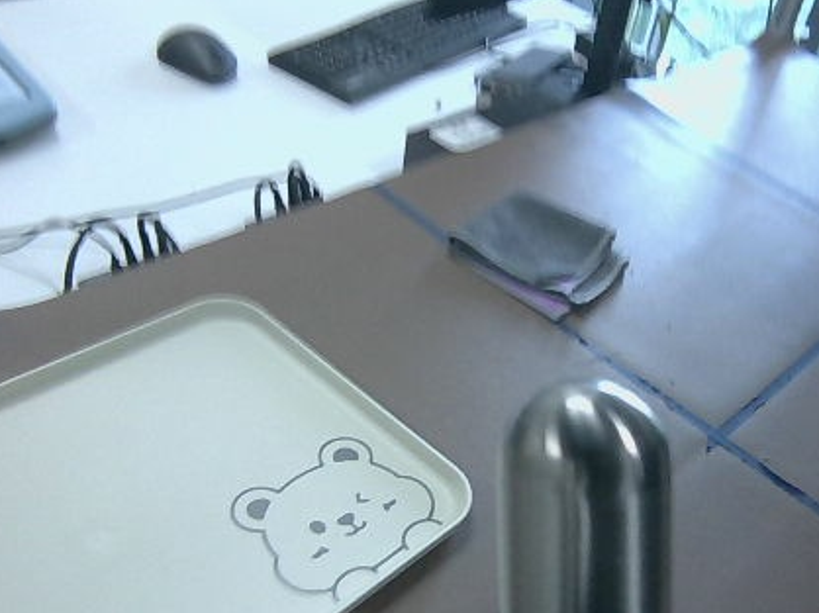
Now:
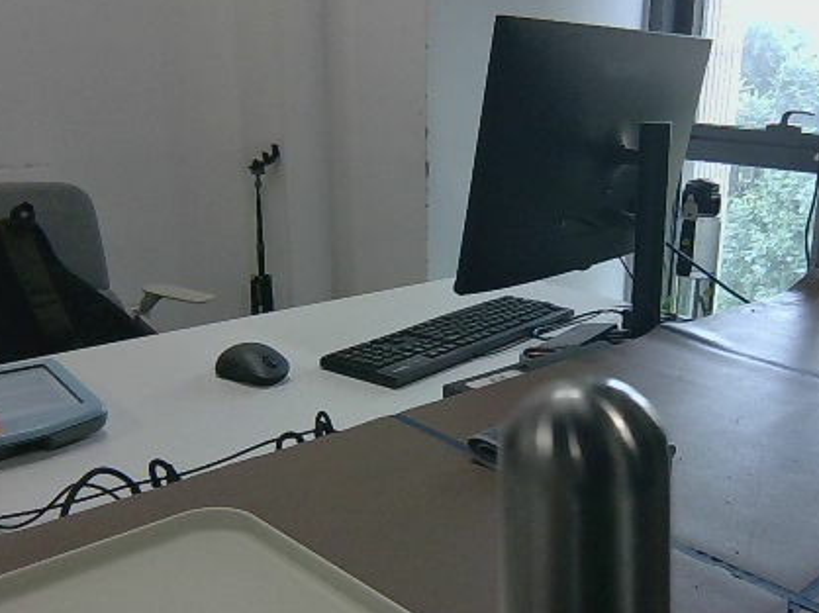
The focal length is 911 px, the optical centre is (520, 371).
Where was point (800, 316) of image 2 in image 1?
[751, 87]
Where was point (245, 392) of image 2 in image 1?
[195, 92]
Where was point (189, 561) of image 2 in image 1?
[208, 352]
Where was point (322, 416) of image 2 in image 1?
[295, 166]
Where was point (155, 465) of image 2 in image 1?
[143, 220]
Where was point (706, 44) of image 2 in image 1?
out of view
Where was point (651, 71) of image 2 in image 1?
out of view
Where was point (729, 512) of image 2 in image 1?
[670, 337]
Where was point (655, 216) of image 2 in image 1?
out of view
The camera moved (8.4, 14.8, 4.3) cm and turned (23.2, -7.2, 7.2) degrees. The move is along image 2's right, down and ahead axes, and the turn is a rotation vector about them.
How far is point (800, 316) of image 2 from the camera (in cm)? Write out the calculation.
Same point in image 1: (751, 87)
Lens distortion: small
With the camera's turn undone = (751, 87) rotated by (-23.2, 7.2, -7.2) degrees = (850, 427)
Disparity in y = 427 − 316 = 111 px
Pixels from centre = 427 − 371 = 56 px
Depth = (focal length × move down − pixels from centre × move ahead) ÷ disparity = (911 × 14.8 − 56 × 4.3) ÷ 111 = (13482.8 − 240.8) ÷ 111 = 13242 ÷ 111 = 119.3 cm
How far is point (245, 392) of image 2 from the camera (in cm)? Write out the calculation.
Same point in image 1: (195, 92)
Lens distortion: small
With the camera's turn undone = (195, 92) rotated by (-23.2, 7.2, -7.2) degrees = (320, 505)
Disparity in y = 505 − 392 = 113 px
Pixels from centre = 505 − 371 = 134 px
Depth = (focal length × move down − pixels from centre × move ahead) ÷ disparity = (911 × 14.8 − 134 × 4.3) ÷ 113 = (13482.8 − 576.2) ÷ 113 = 12906.6 ÷ 113 = 114.2 cm
